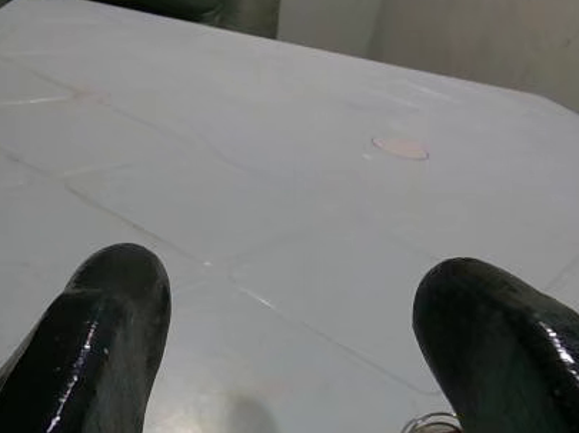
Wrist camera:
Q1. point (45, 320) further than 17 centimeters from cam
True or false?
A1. false

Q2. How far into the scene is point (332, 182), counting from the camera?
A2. ~41.6 centimeters

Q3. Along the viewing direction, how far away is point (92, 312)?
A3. ~7.2 centimeters

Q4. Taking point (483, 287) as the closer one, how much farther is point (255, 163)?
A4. ~32.6 centimeters

